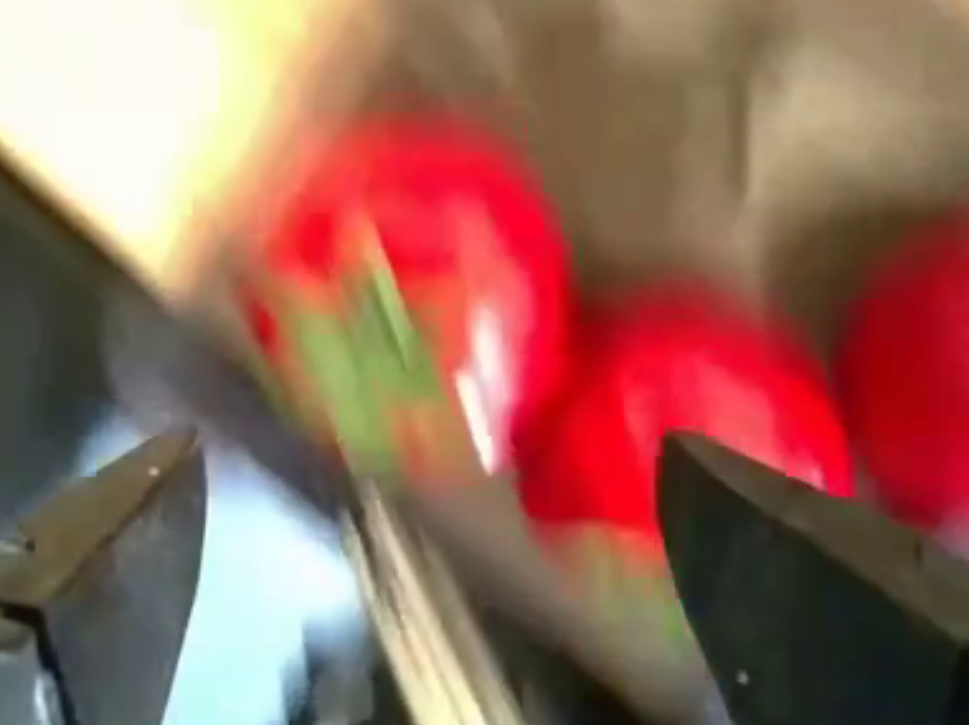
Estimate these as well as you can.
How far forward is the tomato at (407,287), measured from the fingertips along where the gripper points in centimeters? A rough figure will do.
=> 6
